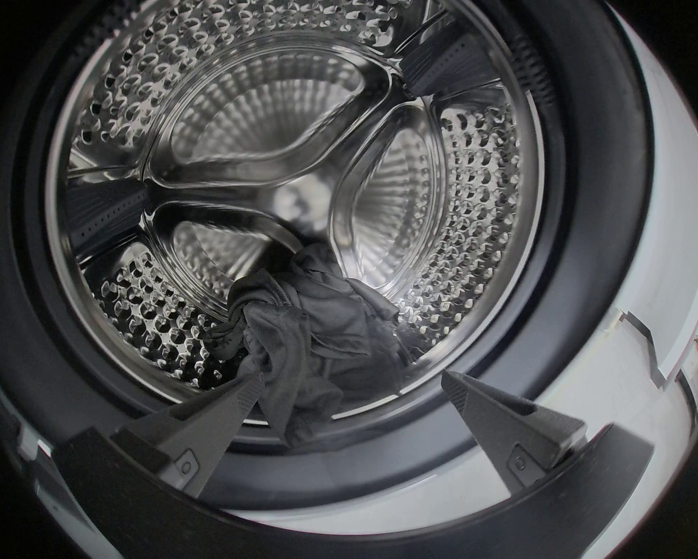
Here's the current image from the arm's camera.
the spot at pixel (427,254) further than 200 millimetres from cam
yes

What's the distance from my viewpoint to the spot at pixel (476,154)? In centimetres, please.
19.4 centimetres

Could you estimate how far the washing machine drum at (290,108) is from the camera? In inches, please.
7.2 inches

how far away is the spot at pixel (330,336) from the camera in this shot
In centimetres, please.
16.0 centimetres

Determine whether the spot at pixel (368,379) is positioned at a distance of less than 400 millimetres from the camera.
yes

